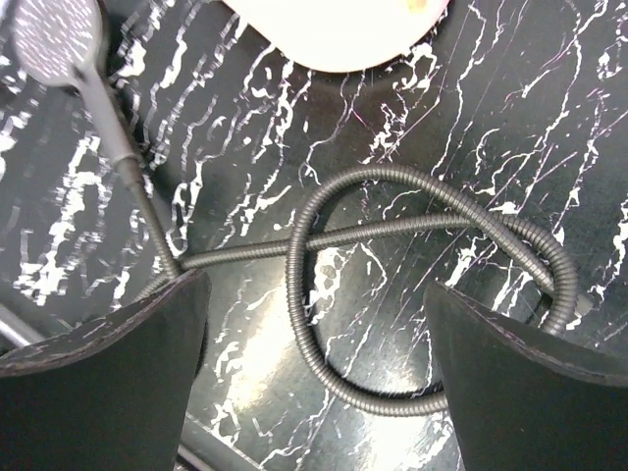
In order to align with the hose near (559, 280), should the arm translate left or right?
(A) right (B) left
A
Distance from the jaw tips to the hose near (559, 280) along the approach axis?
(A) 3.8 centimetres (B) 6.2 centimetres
B
